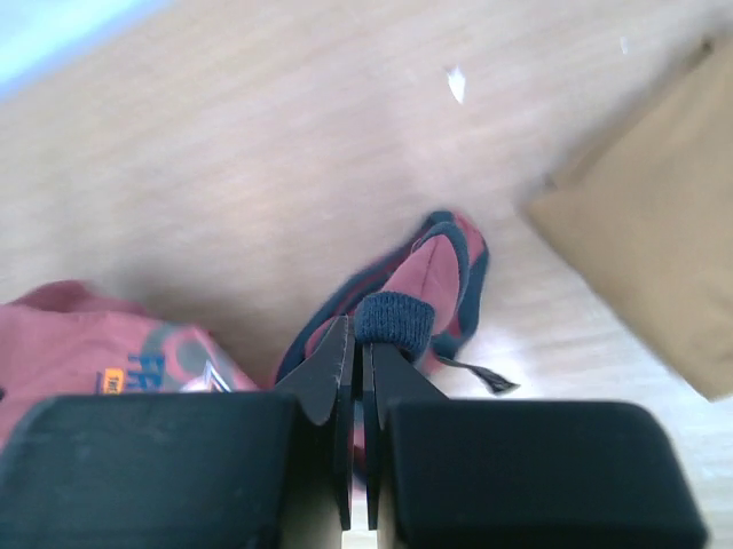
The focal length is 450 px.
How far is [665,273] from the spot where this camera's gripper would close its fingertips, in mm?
212

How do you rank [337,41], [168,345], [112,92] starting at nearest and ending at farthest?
[168,345] < [337,41] < [112,92]

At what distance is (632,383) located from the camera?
310 millimetres

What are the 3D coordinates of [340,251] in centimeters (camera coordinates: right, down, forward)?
(-2.3, -2.0, 38.1)

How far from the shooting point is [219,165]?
0.42 meters

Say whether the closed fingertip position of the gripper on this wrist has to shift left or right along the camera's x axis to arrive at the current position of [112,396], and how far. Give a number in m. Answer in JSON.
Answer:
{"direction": "left", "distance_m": 0.017}

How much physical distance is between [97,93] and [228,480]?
0.56 m

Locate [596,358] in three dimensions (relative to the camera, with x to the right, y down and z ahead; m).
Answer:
(0.163, 0.060, 0.318)

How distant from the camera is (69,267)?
49.2cm

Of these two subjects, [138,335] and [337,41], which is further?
[337,41]

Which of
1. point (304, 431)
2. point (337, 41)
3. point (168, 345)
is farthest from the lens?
point (337, 41)

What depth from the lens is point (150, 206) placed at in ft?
1.48

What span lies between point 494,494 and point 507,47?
36.4cm

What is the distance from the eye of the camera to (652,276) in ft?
0.87

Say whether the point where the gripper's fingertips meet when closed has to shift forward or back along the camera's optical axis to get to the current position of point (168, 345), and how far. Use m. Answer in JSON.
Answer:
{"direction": "forward", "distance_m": 0.160}

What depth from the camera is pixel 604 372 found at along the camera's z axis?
31.6cm

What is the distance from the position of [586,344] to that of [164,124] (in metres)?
0.43

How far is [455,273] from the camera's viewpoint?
172mm

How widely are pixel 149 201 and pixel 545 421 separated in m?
0.48

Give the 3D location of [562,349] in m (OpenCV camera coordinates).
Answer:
(0.142, 0.055, 0.325)

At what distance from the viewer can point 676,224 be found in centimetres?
25.9

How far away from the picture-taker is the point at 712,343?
26.0cm

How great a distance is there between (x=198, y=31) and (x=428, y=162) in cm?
26.3

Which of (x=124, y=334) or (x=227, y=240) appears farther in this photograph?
(x=227, y=240)

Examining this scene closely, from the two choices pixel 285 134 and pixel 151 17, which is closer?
pixel 285 134

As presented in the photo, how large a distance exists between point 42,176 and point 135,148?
0.14m

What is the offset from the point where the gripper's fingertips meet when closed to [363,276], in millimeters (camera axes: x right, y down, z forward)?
(-1, -16, 223)
